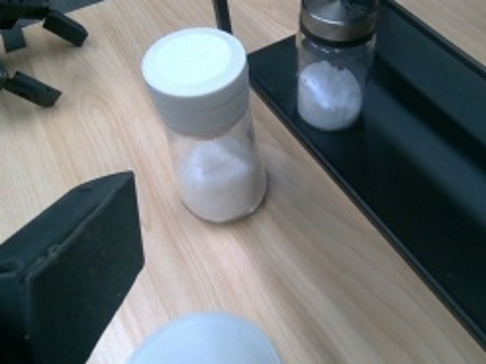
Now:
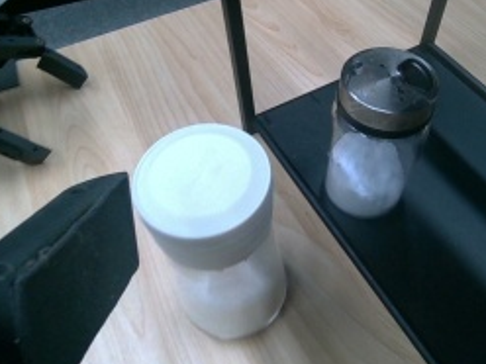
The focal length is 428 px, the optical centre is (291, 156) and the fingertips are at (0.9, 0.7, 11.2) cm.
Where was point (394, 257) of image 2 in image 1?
[356, 158]
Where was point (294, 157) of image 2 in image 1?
[271, 89]
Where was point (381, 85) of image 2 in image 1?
[333, 6]
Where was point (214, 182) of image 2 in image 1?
[202, 62]
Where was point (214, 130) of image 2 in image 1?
[202, 31]
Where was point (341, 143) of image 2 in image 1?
[308, 67]
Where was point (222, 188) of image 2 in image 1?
[208, 65]
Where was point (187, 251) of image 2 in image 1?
[182, 112]
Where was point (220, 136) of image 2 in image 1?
[206, 34]
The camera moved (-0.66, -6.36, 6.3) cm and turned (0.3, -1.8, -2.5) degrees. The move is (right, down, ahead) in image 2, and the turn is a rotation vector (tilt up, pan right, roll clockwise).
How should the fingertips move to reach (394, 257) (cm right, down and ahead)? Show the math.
Match in image 1: (356, 158)
Lens distortion: small
With the camera's turn undone = (356, 158) rotated by (-0.3, 1.8, 2.5) degrees = (370, 163)
Parallax in y = 163 − 257 = -94 px
Pixels from centre = 163 − 156 = 7 px
Depth = (focal length × move down − pixels from centre × move ahead) ÷ parallax = (428 × (-6.36) − 7 × 6.3) ÷ (-94) = (-2722.08 − 44.1) ÷ (-94) = -2766.18 ÷ (-94) = 29.4 cm
Right of the camera = (x − centre x) × depth ÷ focal length = (394 − 291) × 29.4 ÷ 428 = 7.1 cm
Down from the camera = (y − centre y) × depth ÷ focal length = (257 − 156) × 29.4 ÷ 428 = 6.9 cm
Offset = (right, down, depth) − fingertips = (7.1, 6.9, 29.4) − (0.9, 0.7, 11.2) = (6.2, 6.2, 18.2) cm
Between the fingers? no
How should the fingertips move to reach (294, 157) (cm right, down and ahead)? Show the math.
Match in image 1: (271, 89)
Lens distortion: small
With the camera's turn undone = (271, 89) rotated by (-0.3, 1.8, 2.5) degrees = (287, 91)
Parallax in y = 91 − 157 = -66 px
Pixels from centre = 91 − 156 = -65 px
Depth = (focal length × move down − pixels from centre × move ahead) ÷ parallax = (428 × (-6.36) − (-65) × 6.3) ÷ (-66) = (-2722.08 − (-409.5)) ÷ (-66) = -2312.58 ÷ (-66) = 35.0 cm
Right of the camera = (x − centre x) × depth ÷ focal length = (294 − 291) × 35.0 ÷ 428 = 0.2 cm
Down from the camera = (y − centre y) × depth ÷ focal length = (157 − 156) × 35.0 ÷ 428 = 0.1 cm
Offset = (right, down, depth) − fingertips = (0.2, 0.1, 35.0) − (0.9, 0.7, 11.2) = (-0.7, -0.6, 23.8) cm
Between the fingers? no
